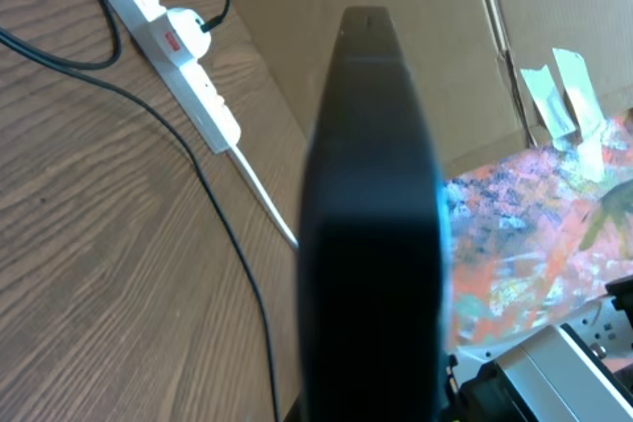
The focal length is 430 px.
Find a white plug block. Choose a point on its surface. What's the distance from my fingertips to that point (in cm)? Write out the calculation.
Where the fingertips would meet: at (365, 379), depth: about 9.5 cm
White plug block: at (166, 33), depth: about 42.0 cm
Forward = object depth - fingertip depth = 42.0 - 9.5 = 32.5 cm
Right of the fingertips: about -19.9 cm
Down from the fingertips: about -22.5 cm
Straight-line distance = sqrt(forward^2 + right^2 + down^2) = sqrt(32.5^2 + (-19.9)^2 + (-22.5)^2) = 44.3 cm
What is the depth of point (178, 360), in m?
0.33
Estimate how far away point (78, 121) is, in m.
0.32
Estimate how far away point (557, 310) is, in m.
1.20
